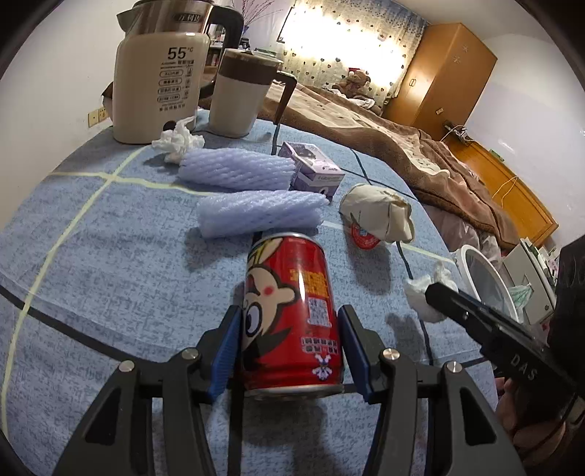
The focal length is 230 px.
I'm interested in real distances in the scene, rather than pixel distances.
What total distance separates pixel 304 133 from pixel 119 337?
423 mm

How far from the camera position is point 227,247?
0.17 m

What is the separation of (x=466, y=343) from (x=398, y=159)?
57.8 centimetres

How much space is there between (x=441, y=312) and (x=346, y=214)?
0.14 m

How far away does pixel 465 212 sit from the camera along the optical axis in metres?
0.64

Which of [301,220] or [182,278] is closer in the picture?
[182,278]

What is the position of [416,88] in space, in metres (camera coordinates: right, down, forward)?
(1.279, -1.641, 1.536)

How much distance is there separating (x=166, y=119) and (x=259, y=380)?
0.31 metres

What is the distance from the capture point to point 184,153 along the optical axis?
184 millimetres

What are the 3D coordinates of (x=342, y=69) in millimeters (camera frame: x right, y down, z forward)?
(610, -2087, 1899)

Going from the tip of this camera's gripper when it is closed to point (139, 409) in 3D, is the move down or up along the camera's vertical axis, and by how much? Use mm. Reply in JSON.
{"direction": "down", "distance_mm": 18}

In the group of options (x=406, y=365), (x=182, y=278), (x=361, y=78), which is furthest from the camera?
(x=361, y=78)

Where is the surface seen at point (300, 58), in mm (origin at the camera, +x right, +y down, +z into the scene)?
(125, -2165, 1817)

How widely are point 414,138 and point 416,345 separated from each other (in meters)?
1.90

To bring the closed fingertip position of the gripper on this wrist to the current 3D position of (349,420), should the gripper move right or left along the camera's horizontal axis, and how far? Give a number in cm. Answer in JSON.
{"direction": "right", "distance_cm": 3.7}

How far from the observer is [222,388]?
0.234 feet

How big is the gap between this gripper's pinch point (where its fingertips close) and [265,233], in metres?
0.08

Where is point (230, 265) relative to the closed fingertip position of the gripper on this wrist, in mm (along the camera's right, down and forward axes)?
(-41, -25, 26)

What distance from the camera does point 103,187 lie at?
15.8cm

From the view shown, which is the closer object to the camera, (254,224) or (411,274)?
(254,224)

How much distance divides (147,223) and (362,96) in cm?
260.5

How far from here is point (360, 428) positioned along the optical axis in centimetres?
10.3

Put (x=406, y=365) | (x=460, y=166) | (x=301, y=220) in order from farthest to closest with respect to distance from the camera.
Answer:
(x=460, y=166) > (x=301, y=220) > (x=406, y=365)

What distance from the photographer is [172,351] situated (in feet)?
0.34

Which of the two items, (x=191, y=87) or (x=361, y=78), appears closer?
(x=191, y=87)

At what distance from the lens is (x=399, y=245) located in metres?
0.24

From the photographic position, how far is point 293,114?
21.06 inches
